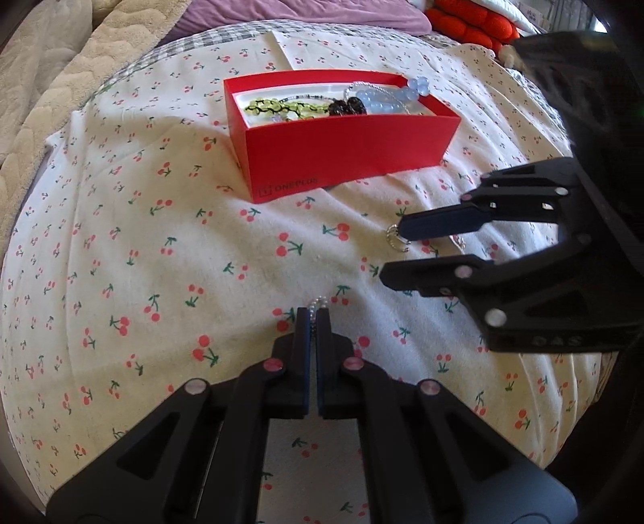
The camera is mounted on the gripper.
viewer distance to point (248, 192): 163 millimetres.
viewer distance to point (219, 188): 156 millimetres.
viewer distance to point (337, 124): 130 millimetres.
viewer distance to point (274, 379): 72 millimetres.
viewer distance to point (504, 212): 109 millimetres.
